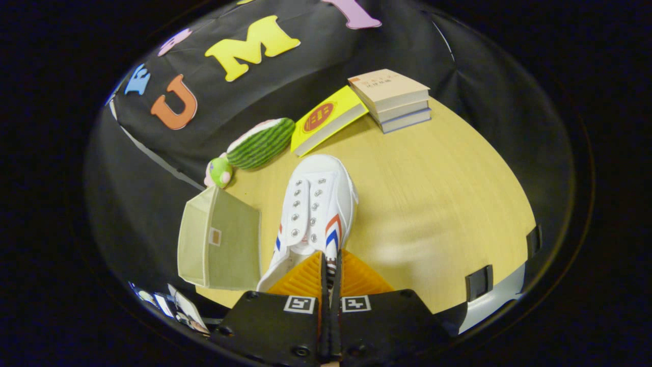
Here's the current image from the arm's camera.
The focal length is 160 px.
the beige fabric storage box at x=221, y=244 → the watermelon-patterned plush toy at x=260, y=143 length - 378 mm.
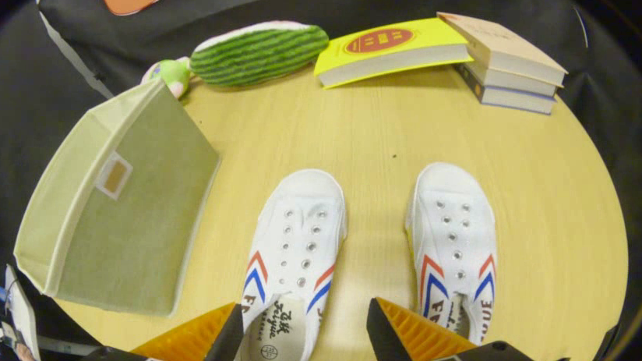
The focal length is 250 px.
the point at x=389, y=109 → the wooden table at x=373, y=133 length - 73 mm.
